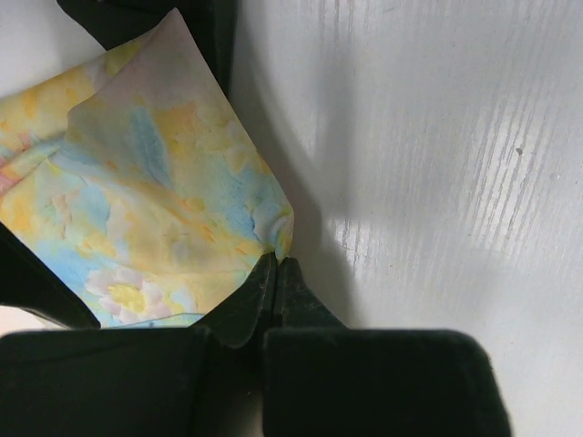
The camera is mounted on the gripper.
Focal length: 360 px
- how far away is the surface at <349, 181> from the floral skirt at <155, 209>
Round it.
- about 0.09 metres
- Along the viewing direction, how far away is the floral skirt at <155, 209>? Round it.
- about 0.17 metres
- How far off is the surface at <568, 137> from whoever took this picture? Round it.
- about 0.13 metres
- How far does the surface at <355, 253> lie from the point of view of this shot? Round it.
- about 0.17 metres
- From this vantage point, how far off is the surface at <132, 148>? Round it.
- about 0.16 metres
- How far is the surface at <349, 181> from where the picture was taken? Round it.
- about 0.16 metres
